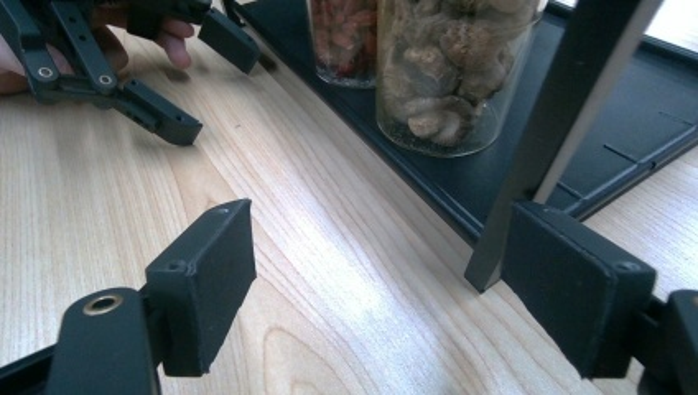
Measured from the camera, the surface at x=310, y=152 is 7.8 inches away.
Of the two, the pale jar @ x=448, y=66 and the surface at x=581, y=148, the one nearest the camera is the pale jar @ x=448, y=66.
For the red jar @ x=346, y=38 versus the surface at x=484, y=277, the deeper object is the red jar @ x=346, y=38.
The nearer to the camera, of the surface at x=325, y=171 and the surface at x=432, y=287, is the surface at x=432, y=287.
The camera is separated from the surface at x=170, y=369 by 2.7 inches.
